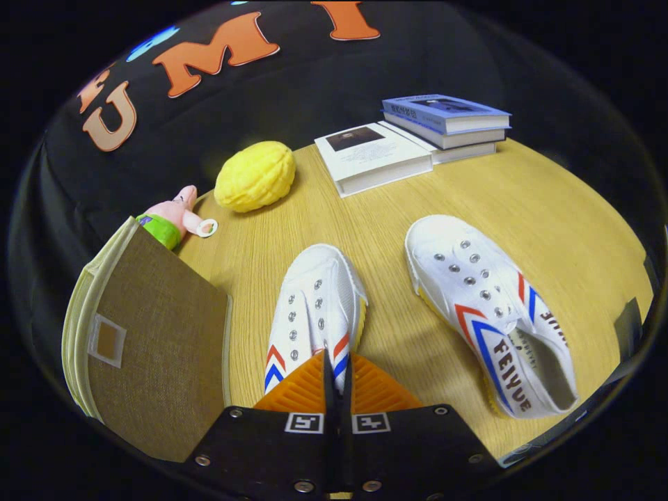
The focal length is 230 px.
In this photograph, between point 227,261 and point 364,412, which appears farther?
point 227,261

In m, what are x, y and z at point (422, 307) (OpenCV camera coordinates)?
(0.083, 0.061, 0.196)

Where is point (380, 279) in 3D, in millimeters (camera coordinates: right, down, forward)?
(49, 34, 232)

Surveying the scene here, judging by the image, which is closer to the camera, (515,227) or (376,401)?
(376,401)

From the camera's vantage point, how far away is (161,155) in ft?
1.833

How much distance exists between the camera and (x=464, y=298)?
0.144m

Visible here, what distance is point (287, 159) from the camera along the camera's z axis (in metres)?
0.366

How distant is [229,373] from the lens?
0.647 feet

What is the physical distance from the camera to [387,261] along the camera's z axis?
0.246 m

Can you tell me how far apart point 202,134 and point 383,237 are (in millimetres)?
704

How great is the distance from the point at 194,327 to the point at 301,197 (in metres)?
0.294

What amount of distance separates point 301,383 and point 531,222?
32.2cm

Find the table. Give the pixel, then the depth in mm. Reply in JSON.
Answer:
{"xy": [388, 209], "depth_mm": 305}

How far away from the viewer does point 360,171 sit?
0.329 m

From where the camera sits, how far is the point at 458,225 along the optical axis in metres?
0.195

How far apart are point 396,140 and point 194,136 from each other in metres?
0.630

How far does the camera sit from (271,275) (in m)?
0.280

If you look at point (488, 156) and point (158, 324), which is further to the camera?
point (488, 156)
